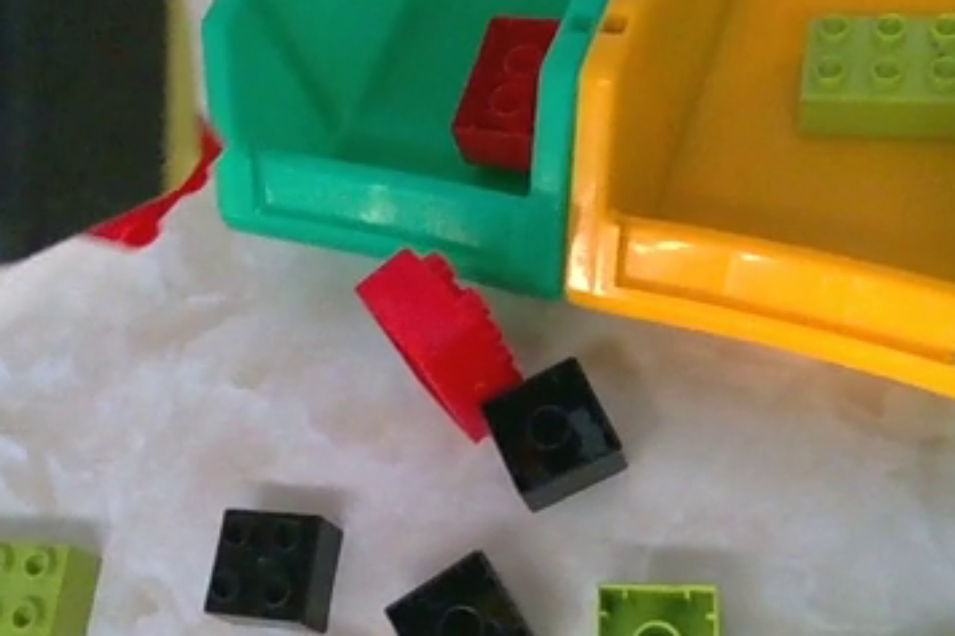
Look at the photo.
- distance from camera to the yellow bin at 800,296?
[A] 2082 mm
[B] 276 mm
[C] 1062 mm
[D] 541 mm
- B
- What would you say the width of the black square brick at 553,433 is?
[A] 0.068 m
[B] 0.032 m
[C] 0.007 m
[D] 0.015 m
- B
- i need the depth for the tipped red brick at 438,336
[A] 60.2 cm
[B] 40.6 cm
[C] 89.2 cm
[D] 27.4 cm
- D
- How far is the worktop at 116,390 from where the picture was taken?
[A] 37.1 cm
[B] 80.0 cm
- A
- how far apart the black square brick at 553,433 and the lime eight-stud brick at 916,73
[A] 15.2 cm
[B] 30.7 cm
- A
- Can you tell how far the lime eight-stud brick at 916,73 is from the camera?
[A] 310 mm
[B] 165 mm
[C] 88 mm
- A
